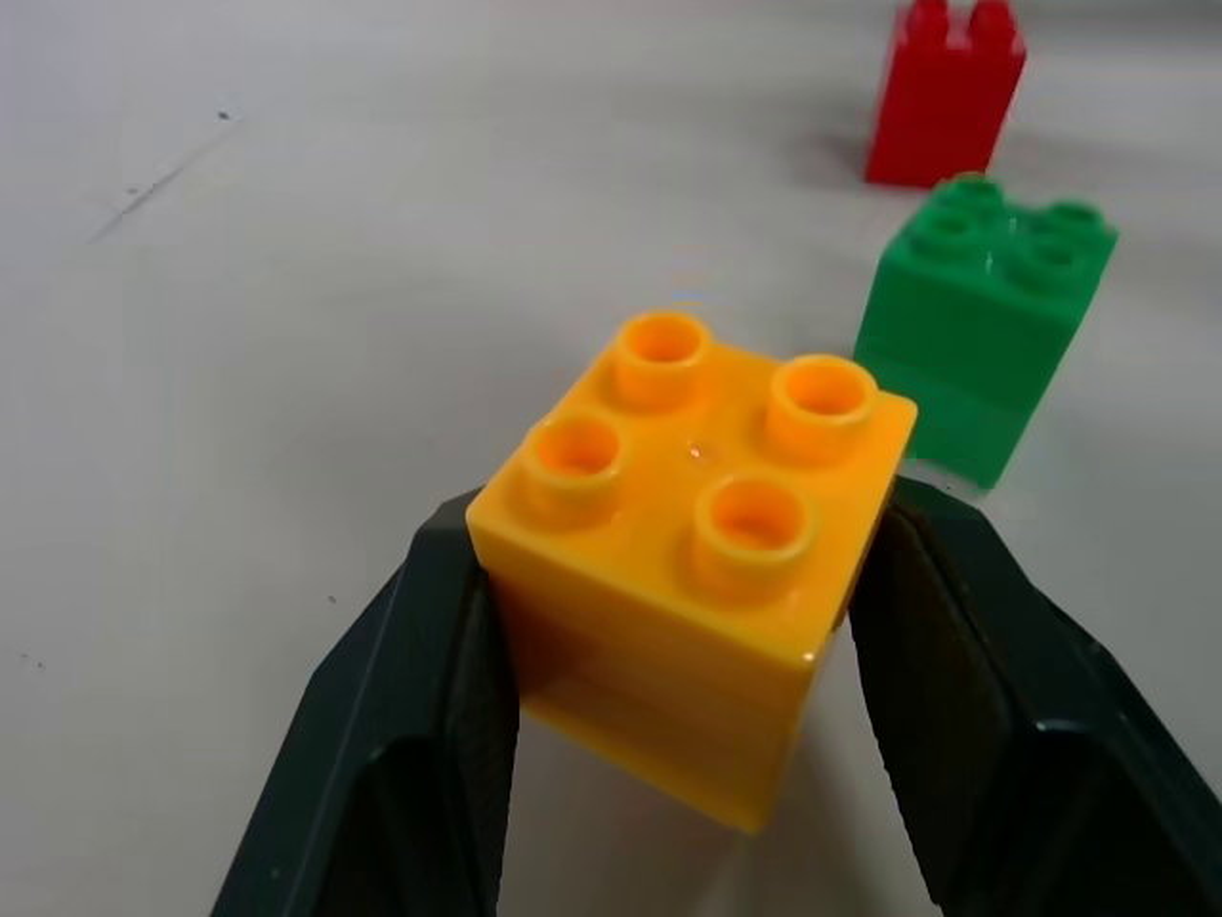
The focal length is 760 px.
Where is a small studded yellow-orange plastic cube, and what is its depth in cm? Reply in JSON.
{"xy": [673, 533], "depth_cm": 7.0}
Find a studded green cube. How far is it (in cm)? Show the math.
Location: (986, 285)
Edge pixels: (877, 269), (1060, 361)
Apparent size = sqrt((1060 - 877)^2 + (361 - 269)^2) = 205 px
Real size ≈ 3.1 cm
Distance = focal length * real size / apparent size = 760 * 3.1 / 205 = 11.5 cm
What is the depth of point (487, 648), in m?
0.07
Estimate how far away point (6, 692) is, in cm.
11.1
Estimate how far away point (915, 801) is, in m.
0.07
